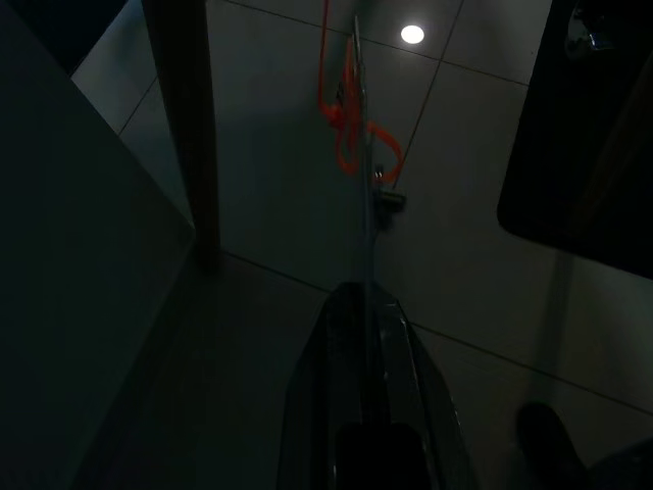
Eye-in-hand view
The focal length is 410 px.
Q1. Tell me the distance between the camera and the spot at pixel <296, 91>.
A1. 34 in.

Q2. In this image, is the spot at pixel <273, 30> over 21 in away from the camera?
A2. Yes.

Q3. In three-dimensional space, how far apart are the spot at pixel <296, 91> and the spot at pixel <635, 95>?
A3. 24 in.

